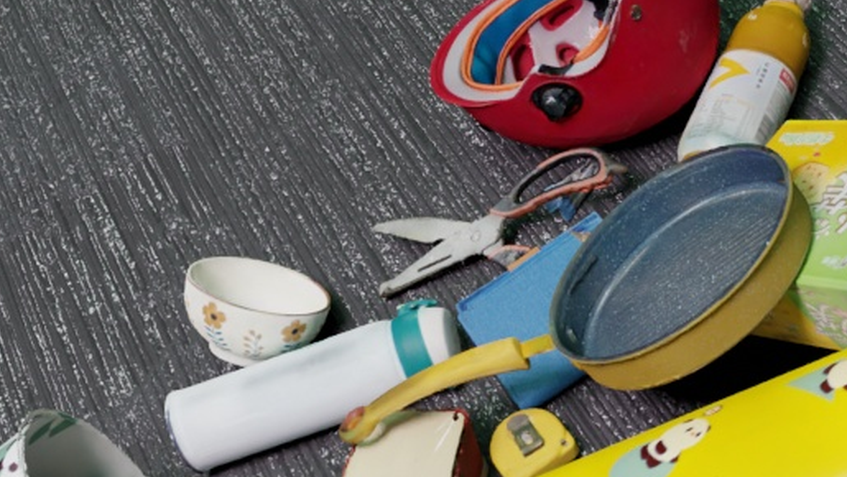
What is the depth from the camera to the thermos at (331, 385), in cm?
114.9
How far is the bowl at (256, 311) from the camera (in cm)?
119.7
